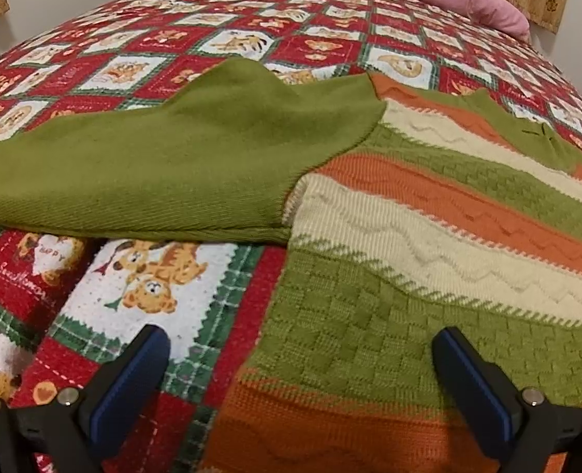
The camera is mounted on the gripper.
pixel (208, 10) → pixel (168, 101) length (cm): 35.5
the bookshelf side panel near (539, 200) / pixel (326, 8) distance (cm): Not in view
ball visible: No
